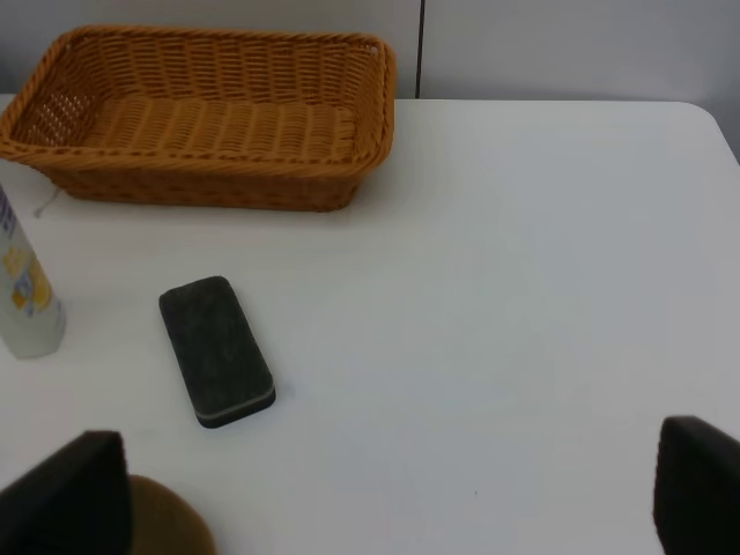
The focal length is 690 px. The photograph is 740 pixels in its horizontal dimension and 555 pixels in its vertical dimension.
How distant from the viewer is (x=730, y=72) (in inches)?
26.23

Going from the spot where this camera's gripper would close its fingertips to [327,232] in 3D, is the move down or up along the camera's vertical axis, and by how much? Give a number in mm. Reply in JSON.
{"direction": "up", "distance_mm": 70}

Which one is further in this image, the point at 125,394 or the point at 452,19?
the point at 452,19

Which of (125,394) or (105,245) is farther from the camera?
(105,245)

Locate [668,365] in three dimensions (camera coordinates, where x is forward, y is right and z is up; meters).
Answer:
(0.464, 0.199, -0.055)

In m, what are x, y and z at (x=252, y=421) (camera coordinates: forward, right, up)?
(0.435, -0.071, -0.087)

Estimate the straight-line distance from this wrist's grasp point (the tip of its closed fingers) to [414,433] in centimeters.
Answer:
31.6

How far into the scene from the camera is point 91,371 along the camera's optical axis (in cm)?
46.2

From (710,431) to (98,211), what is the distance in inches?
21.52

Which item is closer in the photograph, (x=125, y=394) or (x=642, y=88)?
(x=125, y=394)

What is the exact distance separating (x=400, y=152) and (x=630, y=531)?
1.225ft

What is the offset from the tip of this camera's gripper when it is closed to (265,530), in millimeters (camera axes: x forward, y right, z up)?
(267, -61, -106)

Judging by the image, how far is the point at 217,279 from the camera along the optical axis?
49.1 centimetres

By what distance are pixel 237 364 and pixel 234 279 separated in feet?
0.33

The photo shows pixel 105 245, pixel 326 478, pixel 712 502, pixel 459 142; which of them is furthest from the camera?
pixel 459 142

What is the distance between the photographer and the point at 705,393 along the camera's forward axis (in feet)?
1.47

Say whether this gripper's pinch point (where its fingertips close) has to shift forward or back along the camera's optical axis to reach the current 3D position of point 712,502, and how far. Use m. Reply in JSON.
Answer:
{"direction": "back", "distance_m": 0.020}

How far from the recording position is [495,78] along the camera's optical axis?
27.06 inches

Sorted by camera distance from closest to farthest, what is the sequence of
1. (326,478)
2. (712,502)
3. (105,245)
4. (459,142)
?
(712,502) < (326,478) < (105,245) < (459,142)

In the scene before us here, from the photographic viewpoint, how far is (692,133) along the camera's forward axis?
2.132 ft

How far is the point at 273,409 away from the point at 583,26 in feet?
1.49

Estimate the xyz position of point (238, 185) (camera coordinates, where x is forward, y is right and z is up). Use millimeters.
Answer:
(534, -98, 74)

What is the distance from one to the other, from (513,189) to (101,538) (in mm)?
527

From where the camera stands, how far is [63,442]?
42.5cm

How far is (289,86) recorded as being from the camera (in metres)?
0.65

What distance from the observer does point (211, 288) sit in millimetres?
485

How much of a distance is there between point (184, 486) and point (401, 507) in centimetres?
12.6
